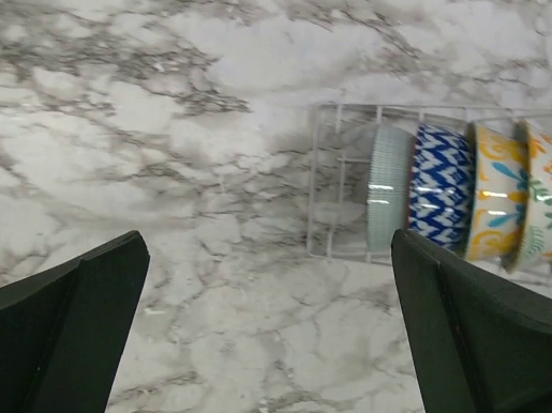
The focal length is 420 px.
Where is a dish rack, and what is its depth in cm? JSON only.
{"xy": [345, 127], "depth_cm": 44.3}
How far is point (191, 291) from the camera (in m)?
0.399
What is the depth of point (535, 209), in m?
0.279
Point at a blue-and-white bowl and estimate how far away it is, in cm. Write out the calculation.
Location: (444, 179)
Edge pixels: (411, 183), (474, 189)
Size in the image = sqrt((474 - 411)^2 + (189 - 183)^2) = 63 px
Actual size ≈ 4.3 cm
Distance = focal length * actual size / size in the image = 420 * 4.3 / 63 = 28.7 cm
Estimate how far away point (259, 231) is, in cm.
41.8
